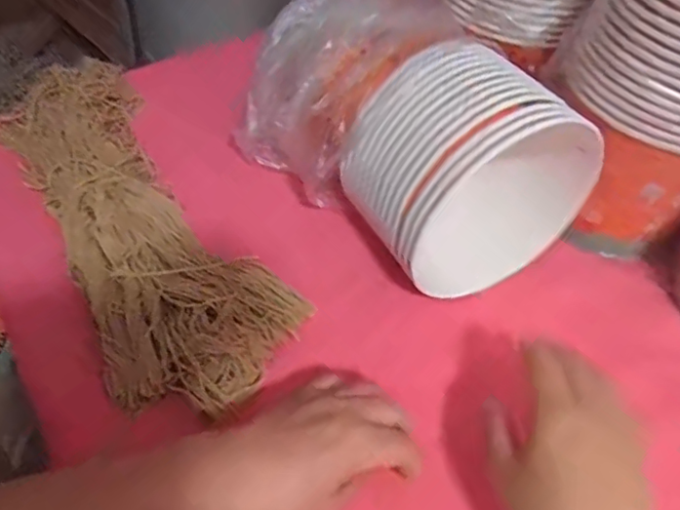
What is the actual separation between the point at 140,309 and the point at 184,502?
0.154 metres

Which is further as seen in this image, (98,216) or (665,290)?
(665,290)

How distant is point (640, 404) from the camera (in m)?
0.450

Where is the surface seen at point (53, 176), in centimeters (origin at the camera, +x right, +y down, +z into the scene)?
(-25.8, -7.1, 49.8)

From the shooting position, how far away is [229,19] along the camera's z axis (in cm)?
102.9

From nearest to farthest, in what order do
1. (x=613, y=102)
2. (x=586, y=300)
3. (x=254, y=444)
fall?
(x=254, y=444) < (x=613, y=102) < (x=586, y=300)

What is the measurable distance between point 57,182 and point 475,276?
37.0 cm

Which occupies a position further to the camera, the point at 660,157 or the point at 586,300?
the point at 586,300

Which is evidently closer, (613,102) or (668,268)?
(613,102)

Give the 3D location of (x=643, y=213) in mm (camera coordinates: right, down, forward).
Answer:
(250, -35, 496)

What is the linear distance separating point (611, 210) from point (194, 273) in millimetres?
352

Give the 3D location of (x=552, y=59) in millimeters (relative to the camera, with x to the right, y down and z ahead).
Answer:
(174, -161, 483)

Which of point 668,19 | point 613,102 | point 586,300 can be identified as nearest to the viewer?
point 668,19

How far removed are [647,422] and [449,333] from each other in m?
0.152

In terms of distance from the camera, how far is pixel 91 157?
1.562 ft

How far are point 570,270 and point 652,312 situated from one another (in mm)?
72

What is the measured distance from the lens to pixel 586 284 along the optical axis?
1.697 feet

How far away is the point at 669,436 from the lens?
1.433 feet

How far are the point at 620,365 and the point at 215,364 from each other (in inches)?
12.46

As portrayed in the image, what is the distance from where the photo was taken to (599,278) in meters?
0.524

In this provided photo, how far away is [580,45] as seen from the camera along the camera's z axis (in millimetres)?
461

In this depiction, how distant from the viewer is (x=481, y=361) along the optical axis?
0.458m

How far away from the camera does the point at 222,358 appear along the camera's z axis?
38.5 cm
